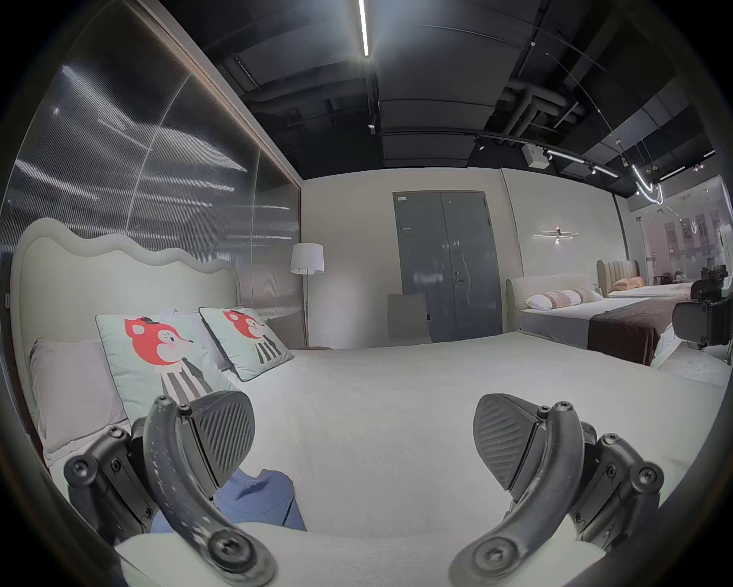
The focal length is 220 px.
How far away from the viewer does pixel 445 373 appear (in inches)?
29.69

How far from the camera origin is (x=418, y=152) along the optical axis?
2.587 m

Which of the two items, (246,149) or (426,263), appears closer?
(246,149)

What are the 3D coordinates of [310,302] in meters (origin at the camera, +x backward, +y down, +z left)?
(-2.903, 0.132, 0.770)

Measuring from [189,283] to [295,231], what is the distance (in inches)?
81.06

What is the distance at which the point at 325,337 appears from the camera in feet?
9.399

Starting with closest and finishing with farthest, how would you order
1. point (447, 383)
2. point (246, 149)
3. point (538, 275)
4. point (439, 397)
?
point (439, 397), point (447, 383), point (246, 149), point (538, 275)

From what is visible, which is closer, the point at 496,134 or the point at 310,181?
the point at 496,134

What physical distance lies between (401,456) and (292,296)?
2508mm

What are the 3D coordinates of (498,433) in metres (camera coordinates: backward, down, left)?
(-0.075, 0.065, -0.061)

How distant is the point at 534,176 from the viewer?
8.934 feet

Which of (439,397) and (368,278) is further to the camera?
(368,278)

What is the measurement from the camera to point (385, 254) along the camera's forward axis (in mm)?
2909

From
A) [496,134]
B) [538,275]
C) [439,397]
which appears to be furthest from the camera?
[538,275]

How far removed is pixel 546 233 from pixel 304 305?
13.101ft

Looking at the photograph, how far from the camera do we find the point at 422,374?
781mm

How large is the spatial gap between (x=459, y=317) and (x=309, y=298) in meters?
2.079

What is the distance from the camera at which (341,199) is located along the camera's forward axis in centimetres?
299.0

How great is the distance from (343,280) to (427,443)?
2632mm

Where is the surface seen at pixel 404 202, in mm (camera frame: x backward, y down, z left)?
(-2917, -1303, -534)

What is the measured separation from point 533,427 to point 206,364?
31.41 inches

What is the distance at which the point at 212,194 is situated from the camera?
4.027 feet

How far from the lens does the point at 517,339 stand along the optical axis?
1.060m
